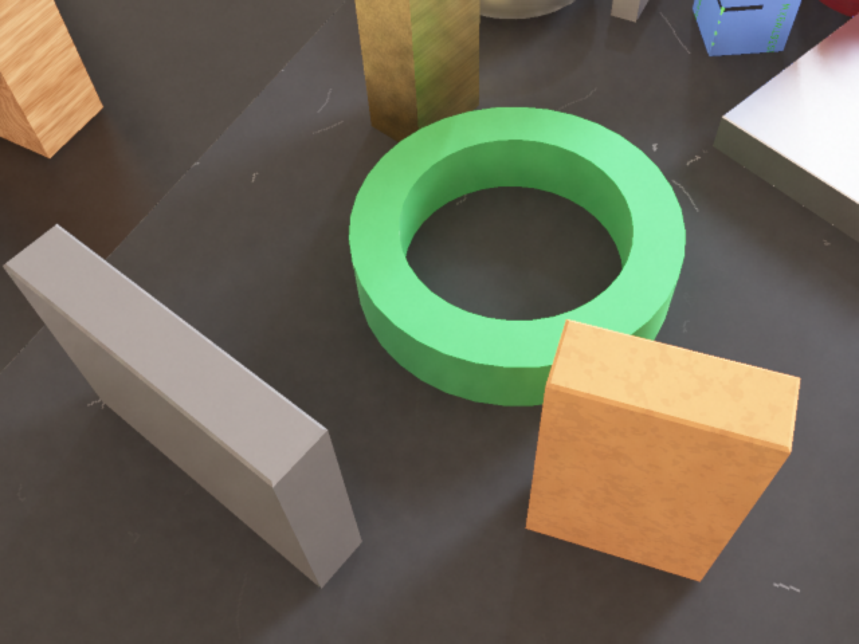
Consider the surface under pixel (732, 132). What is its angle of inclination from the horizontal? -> 89 degrees
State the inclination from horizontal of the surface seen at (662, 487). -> 90 degrees
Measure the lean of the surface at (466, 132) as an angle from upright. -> 90 degrees
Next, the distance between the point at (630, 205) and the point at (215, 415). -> 16 cm
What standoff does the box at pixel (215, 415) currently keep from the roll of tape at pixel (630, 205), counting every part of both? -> 5 cm
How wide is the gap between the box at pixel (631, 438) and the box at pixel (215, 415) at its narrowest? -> 5 cm
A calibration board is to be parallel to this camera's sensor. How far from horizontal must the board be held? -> 34 degrees
